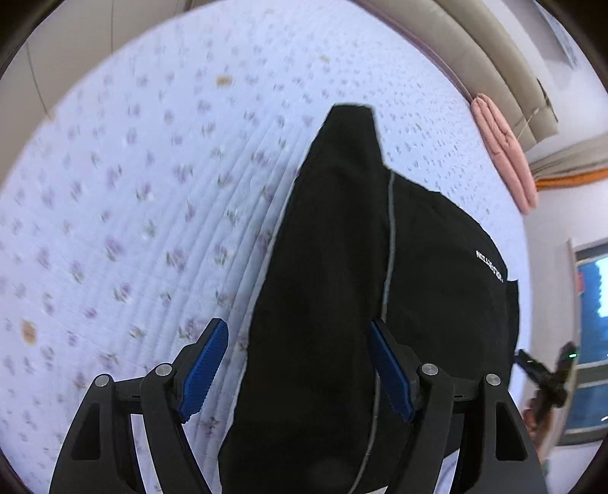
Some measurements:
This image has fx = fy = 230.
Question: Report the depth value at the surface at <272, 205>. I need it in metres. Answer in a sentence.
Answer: The z-distance from the camera to the surface at <272, 205> is 0.205 m.

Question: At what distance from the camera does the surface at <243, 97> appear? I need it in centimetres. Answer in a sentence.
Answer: The distance from the camera to the surface at <243, 97> is 21.3 cm.

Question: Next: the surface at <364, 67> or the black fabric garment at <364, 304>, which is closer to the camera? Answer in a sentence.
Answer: From the camera's viewpoint, the closer of the surface at <364, 67> and the black fabric garment at <364, 304> is the black fabric garment at <364, 304>.

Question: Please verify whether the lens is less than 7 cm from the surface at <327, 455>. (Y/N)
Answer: N.

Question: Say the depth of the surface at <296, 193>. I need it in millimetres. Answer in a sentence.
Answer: The camera is separated from the surface at <296, 193> by 142 mm.

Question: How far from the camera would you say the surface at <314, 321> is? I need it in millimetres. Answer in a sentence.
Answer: Seen from the camera, the surface at <314, 321> lies at a depth of 120 mm.

